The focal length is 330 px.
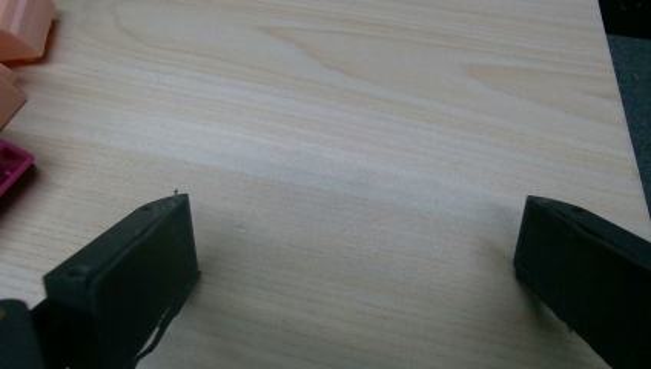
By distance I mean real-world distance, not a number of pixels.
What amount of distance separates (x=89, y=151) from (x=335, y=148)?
86mm

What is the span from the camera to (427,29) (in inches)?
5.64

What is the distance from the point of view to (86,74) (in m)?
0.132

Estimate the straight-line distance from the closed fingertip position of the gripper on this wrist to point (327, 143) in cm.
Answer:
2.3

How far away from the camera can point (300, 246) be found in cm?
10.0

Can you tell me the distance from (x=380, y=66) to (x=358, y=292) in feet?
0.288

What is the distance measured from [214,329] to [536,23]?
0.174 meters

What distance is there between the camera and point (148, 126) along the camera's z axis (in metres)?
0.120

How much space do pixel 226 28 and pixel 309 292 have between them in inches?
4.58

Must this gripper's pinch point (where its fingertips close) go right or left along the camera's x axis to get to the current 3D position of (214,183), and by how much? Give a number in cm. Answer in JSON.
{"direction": "left", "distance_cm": 4.5}

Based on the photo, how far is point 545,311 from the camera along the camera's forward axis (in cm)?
9.2

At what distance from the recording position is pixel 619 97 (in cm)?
12.7

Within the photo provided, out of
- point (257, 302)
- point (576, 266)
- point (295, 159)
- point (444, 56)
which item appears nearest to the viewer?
point (576, 266)

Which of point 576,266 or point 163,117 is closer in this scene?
point 576,266

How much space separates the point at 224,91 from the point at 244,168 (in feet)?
0.117

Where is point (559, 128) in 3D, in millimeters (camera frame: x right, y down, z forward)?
(85, -20, 120)

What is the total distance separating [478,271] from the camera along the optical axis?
0.097 meters

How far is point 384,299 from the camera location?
93 mm

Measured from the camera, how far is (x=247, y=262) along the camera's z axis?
0.098m

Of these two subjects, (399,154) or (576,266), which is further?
(399,154)

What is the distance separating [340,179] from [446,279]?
4.4cm

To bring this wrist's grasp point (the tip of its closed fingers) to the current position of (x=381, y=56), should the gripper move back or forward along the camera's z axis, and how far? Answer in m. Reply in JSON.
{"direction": "forward", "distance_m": 0.024}

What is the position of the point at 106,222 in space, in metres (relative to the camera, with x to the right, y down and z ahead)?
(-0.068, 0.012, 0.104)

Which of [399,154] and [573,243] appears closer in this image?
[573,243]

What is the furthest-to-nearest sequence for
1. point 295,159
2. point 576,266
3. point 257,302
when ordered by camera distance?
1. point 295,159
2. point 257,302
3. point 576,266

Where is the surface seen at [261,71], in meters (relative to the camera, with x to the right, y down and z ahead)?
(-0.025, -0.045, 0.132)

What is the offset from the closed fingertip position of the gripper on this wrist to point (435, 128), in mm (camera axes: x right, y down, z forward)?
(31, -27, 7)
